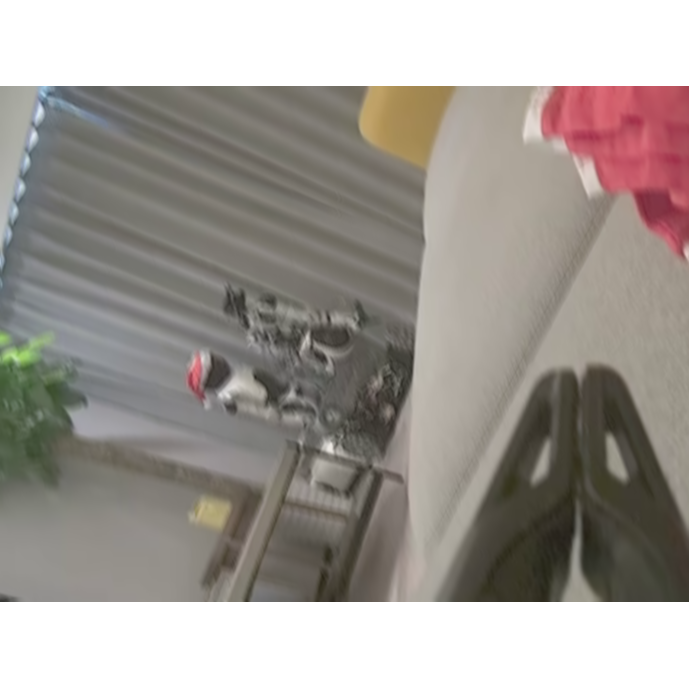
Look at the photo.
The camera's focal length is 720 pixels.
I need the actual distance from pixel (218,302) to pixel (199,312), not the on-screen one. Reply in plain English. They're about 0.12 metres apart.
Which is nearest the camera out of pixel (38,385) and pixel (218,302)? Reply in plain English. Pixel (38,385), it seems.
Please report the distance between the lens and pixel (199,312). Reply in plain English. Close to 4.33 metres.
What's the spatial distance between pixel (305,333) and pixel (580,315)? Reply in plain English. 3.45 metres
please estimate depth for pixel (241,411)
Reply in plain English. The depth is 4.16 metres.
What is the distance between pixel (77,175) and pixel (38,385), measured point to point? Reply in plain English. Roughly 1.13 metres in a straight line.
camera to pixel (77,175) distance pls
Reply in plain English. Its depth is about 4.13 metres.
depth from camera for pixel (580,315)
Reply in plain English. Maybe 0.38 metres.
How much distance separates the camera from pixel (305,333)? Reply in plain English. Close to 3.82 metres.
